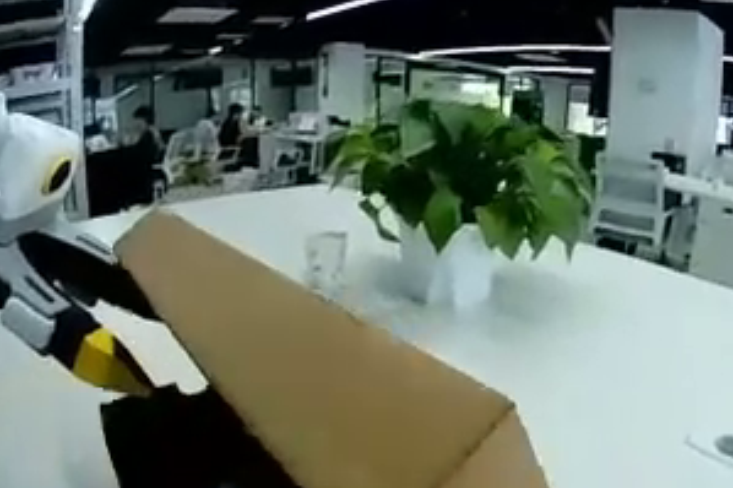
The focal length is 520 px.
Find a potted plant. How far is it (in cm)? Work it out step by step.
Location: (479, 182)
Edges: (407, 103), (514, 256)
Size in the image = √((514 - 407)² + (256 - 103)²) = 187 px
True size ≈ 24.6 cm
Depth = focal length · true size / size in the image = 520 · 24.6 / 187 = 68.4 cm
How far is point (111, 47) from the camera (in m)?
5.08
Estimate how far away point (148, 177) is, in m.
2.58
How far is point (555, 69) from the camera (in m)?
5.53
